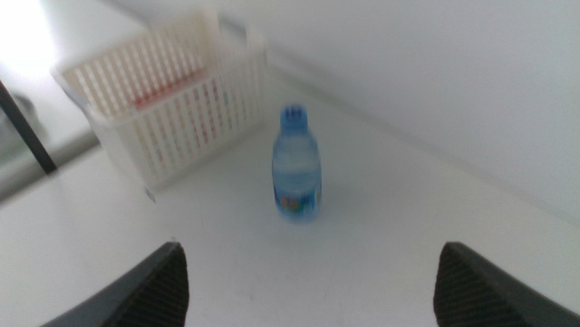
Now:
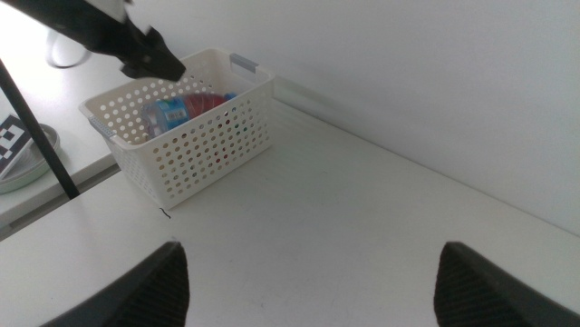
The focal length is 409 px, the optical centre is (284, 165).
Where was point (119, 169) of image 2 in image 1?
[99, 145]
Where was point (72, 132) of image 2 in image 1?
[49, 103]
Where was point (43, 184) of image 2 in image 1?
[19, 160]
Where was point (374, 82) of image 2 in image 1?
[375, 48]
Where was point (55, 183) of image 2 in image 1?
[32, 158]
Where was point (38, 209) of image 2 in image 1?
[14, 188]
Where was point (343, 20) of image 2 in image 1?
out of view
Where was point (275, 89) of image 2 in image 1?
[267, 56]
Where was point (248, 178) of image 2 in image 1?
[239, 154]
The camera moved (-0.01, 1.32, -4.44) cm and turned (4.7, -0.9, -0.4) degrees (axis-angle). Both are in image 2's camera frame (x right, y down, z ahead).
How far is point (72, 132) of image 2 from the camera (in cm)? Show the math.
Same point in image 1: (49, 103)
Lens distortion: small
Without the rotation = (49, 103) rotated by (-4.7, 0.9, 0.4) degrees = (60, 136)
Disparity in x = 60 - 72 = -12 px
Pixels from centre = 60 - 284 = -224 px
Depth = (focal length × move right - pixels from centre × move ahead) / disparity = (409 × (-0.01) - (-224) × (-4.44)) / (-12) = (-4.09 - 994.56) / (-12) = -998.65 / (-12) = 83.2 cm
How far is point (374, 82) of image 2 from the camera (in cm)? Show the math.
Same point in image 1: (375, 48)
Lens distortion: small
Without the rotation = (375, 48) rotated by (-4.7, 0.9, 0.4) degrees = (381, 84)
Disparity in x = 381 - 374 = 7 px, too small to triangulate
Depth by eye ≈ 66.9 cm
